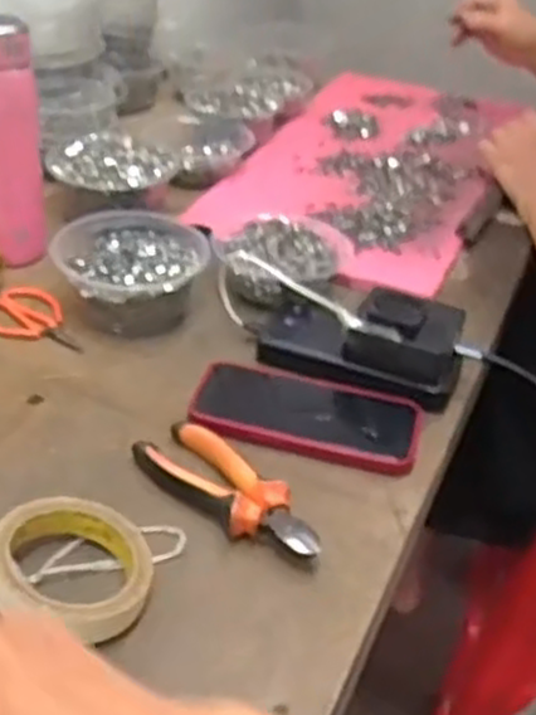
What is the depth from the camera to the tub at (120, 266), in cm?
80.9
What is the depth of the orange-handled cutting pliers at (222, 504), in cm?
62.5
